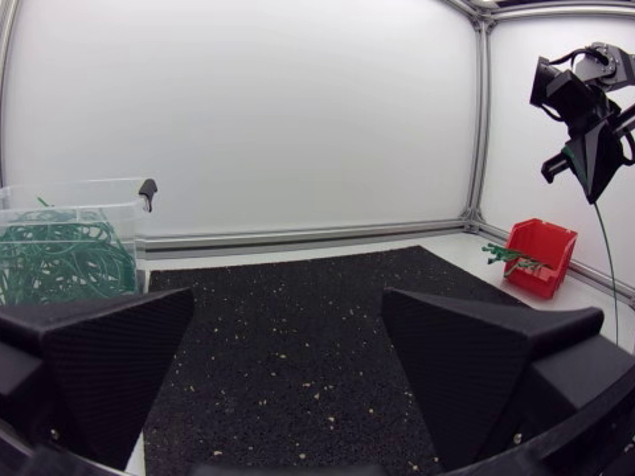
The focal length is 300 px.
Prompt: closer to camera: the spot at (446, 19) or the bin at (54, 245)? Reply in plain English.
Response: The nearer to the camera, of the spot at (446, 19) and the bin at (54, 245), is the bin at (54, 245).

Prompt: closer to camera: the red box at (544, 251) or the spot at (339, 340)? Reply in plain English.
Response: The nearer to the camera, of the red box at (544, 251) and the spot at (339, 340), is the spot at (339, 340).

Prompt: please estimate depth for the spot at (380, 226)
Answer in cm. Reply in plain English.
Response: From where the picture was taken, the spot at (380, 226) is about 79.0 centimeters away.

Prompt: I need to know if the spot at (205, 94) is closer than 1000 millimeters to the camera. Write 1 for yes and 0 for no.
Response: 1

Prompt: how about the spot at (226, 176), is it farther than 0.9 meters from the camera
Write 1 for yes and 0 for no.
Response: 0

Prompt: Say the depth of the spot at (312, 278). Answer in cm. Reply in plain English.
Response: The camera sees the spot at (312, 278) at a depth of 51.8 centimeters.

